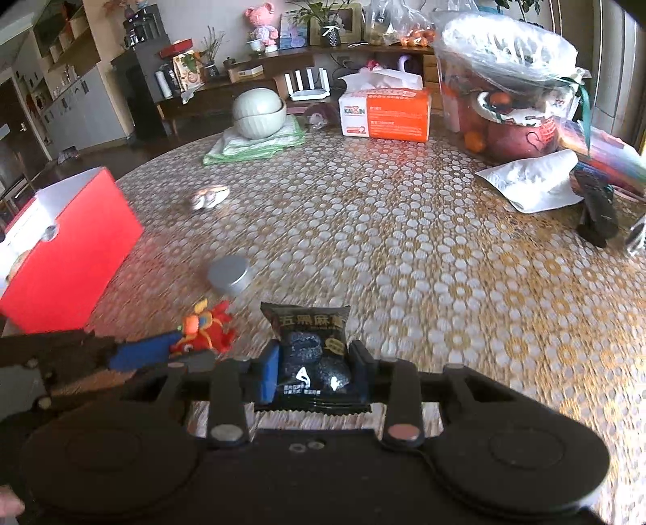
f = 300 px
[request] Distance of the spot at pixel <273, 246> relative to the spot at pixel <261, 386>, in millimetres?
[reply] Approx. 207mm.
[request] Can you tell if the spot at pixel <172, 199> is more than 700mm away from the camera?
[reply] Nope.
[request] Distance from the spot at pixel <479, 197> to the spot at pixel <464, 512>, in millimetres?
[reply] Approx. 332mm.
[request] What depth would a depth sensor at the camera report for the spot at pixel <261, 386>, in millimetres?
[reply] Approx. 97mm.
